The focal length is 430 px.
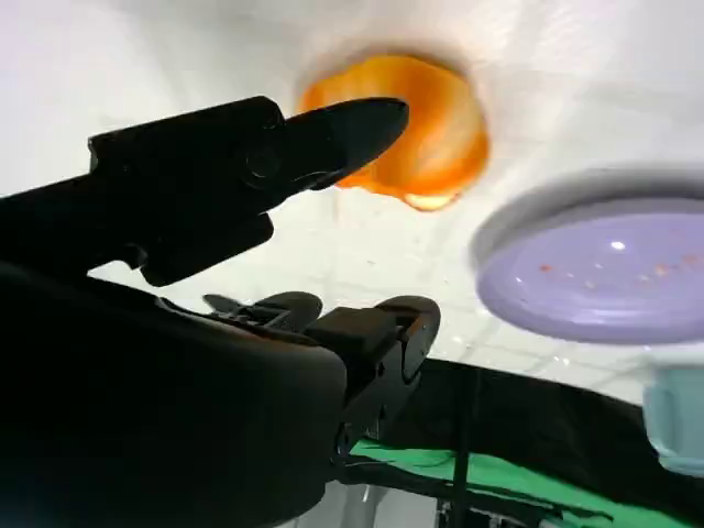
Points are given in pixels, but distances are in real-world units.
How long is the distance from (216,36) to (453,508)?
900 mm

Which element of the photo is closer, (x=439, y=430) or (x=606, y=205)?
(x=606, y=205)

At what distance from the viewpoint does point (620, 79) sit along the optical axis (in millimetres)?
196

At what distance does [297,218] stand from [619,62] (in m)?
0.228

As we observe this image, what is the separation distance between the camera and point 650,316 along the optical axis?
35.2cm

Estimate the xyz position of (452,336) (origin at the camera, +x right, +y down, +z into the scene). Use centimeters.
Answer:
(11.5, 7.8, 49.5)

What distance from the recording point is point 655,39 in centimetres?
17.9

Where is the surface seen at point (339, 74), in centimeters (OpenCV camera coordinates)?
(-0.6, -9.3, 20.6)

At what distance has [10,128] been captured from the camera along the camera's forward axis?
307 mm

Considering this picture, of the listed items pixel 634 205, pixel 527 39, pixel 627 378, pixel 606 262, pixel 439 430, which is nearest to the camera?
pixel 527 39

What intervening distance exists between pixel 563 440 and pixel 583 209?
684 mm

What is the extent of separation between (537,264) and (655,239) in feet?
0.254

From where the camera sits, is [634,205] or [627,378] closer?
[634,205]

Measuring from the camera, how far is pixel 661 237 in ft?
0.894

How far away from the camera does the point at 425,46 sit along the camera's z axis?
0.199 metres

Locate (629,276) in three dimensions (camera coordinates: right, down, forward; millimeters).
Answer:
(207, 6, 320)

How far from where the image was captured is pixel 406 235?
0.335 meters

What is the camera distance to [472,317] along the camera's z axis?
440 mm

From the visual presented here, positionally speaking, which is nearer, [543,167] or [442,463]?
[543,167]

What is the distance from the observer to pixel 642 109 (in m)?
0.206

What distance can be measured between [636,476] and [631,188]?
2.509 feet

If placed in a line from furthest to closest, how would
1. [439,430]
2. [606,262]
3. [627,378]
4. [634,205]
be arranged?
[439,430] → [627,378] → [606,262] → [634,205]

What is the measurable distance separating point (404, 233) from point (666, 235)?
0.171m
